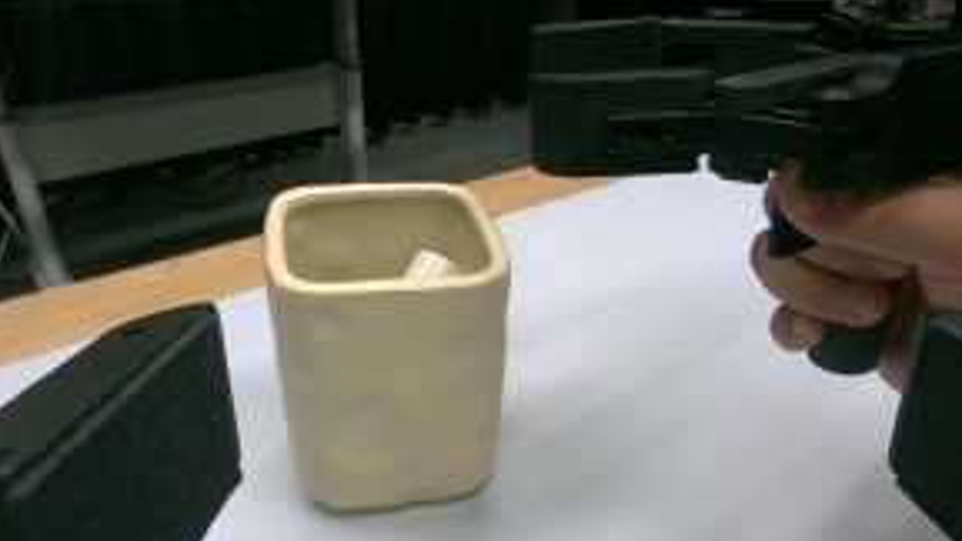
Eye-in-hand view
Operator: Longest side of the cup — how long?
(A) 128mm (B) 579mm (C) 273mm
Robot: (A)
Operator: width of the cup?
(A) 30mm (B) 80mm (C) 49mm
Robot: (B)
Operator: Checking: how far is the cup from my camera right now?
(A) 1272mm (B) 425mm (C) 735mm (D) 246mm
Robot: (D)
